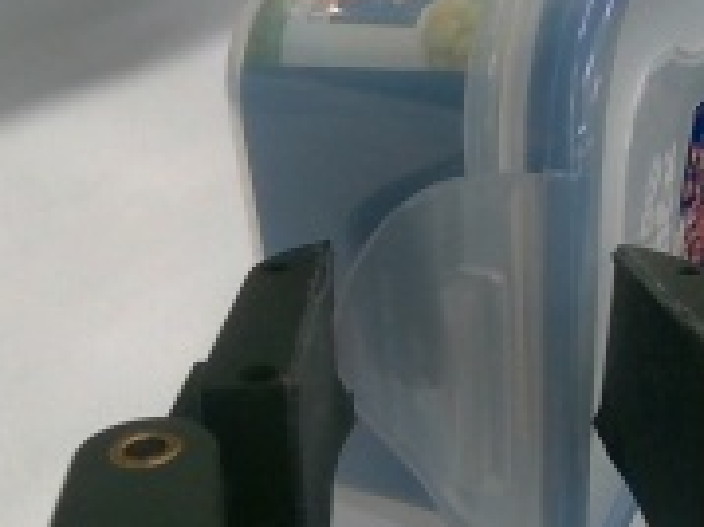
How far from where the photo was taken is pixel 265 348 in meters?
0.089

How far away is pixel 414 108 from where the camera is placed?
11.6cm

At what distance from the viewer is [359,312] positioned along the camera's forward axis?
14.0cm

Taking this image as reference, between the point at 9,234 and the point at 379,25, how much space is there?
0.123m

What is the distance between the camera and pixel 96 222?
0.726ft

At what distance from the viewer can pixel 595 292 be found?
0.114 meters

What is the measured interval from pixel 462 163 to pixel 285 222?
0.041 metres

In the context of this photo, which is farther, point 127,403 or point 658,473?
point 127,403

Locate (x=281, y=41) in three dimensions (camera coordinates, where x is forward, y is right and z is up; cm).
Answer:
(12.8, -1.0, 3.2)

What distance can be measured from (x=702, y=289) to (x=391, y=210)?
0.156 feet

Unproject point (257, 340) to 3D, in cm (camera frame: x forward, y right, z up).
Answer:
(9.1, -1.0, -0.8)

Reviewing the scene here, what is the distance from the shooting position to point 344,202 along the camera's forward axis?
13.3 cm

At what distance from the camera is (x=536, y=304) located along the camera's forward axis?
0.363 feet

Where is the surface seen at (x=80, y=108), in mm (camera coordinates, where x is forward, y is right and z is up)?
(244, -74, 42)

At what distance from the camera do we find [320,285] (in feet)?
0.348

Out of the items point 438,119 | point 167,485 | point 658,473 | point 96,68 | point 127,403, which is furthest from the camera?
point 96,68

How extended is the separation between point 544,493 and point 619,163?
51mm

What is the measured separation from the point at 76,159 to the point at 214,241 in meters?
0.041

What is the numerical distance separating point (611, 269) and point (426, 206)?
2.8cm

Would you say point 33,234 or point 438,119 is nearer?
point 438,119

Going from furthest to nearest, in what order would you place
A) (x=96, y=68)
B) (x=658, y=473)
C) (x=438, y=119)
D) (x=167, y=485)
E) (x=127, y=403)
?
(x=96, y=68) → (x=127, y=403) → (x=438, y=119) → (x=658, y=473) → (x=167, y=485)

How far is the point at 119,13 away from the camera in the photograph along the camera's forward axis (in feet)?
0.918

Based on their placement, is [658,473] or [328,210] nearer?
[658,473]
